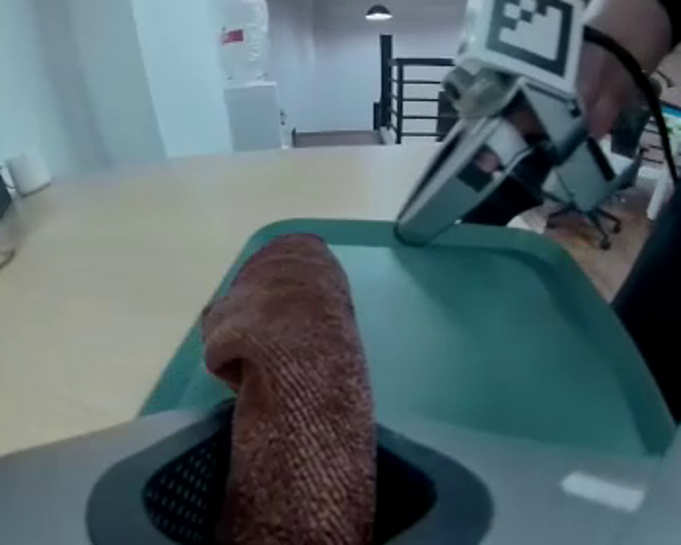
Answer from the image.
[request] Depth of the tray located at <518, 333> from the viewer? Report lengths in centimeters. Answer in JSON.
[reply] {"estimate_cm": 16.7}
[request] Could you work out the distance between the tray located at <518, 333> and the spot at pixel <207, 425>? Report lengths in centimeters. Answer in JSON.
[reply] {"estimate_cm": 17.1}
[request] How much is the distance from the spot at pixel <442, 246> to the spot at pixel <35, 331>? Report lengths in centimeters. Answer in JSON.
[reply] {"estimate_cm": 32.4}
[request] Give me the depth of the spot at pixel <415, 76>. Report lengths in centimeters. Answer in JSON.
[reply] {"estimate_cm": 352.8}
[request] does the camera sit more than 34 cm from the spot at pixel <170, 162>
Answer in JSON.
[reply] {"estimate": true}
[request] Between the spot at pixel <415, 76> and the spot at pixel <57, 351>, how far is it? Report lengths in centimeters. Answer in JSON.
[reply] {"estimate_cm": 449.7}
